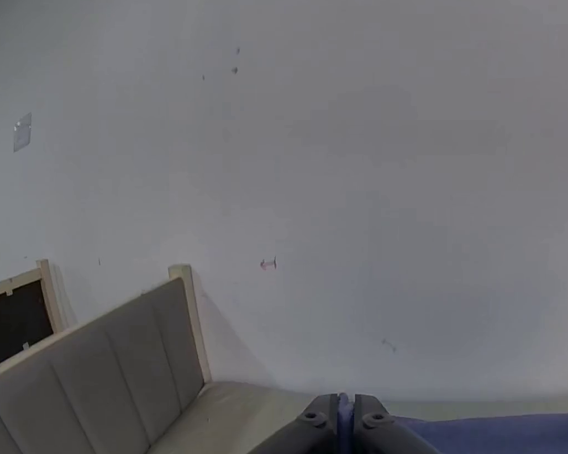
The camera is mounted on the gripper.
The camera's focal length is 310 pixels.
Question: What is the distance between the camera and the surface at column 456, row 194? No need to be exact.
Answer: 67 cm

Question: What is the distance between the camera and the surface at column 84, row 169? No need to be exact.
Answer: 106 cm

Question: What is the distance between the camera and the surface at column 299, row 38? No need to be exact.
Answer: 74 cm

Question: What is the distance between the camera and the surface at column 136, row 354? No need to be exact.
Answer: 68 cm

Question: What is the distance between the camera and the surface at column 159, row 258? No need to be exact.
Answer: 98 cm

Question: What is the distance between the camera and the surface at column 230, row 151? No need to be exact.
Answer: 85 cm

